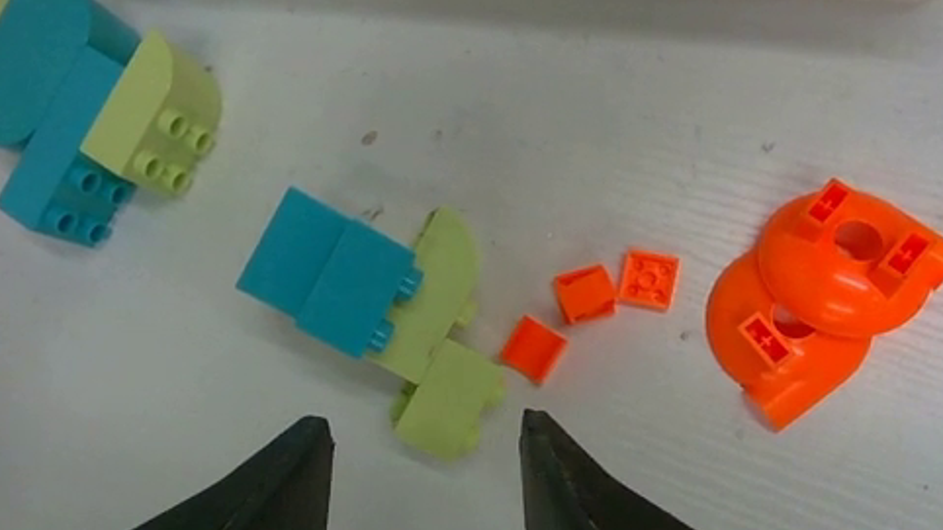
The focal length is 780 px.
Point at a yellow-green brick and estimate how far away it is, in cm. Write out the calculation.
Position in the image: (155, 128)
Edge pixels: (127, 178), (195, 61)
Span in the image = √((195 - 127)² + (178 - 61)²) = 135 px
Real span ≈ 4.6 cm
Distance = focal length × real span / span in the image = 780 × 4.6 / 135 = 26.6 cm
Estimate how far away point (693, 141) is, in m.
0.242
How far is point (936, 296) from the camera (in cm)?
22.2
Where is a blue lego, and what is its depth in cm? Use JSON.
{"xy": [49, 20], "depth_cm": 26.2}
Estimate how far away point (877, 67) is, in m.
0.231
